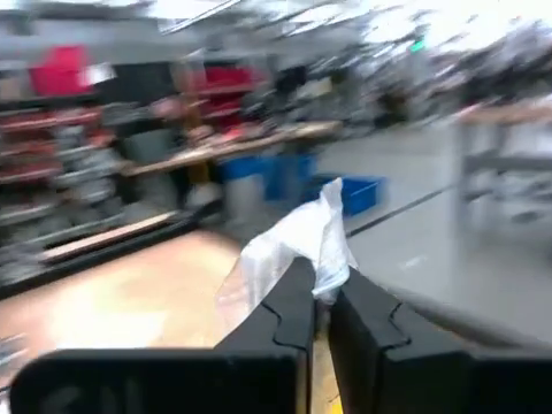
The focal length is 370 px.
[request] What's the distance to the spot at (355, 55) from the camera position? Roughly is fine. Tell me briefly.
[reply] From the viewpoint of this photo, the spot at (355, 55) is 202 in away.
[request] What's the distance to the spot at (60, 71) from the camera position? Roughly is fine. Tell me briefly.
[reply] From the viewpoint of this photo, the spot at (60, 71) is 78 in away.
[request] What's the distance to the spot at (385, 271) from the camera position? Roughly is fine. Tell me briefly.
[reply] From the viewpoint of this photo, the spot at (385, 271) is 87 in away.
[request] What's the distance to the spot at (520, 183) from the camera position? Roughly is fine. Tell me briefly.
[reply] From the viewpoint of this photo, the spot at (520, 183) is 106 in away.
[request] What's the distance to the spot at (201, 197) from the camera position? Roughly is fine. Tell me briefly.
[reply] From the viewpoint of this photo, the spot at (201, 197) is 114 in away.
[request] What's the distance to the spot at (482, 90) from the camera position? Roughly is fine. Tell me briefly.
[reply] From the viewpoint of this photo, the spot at (482, 90) is 96 in away.
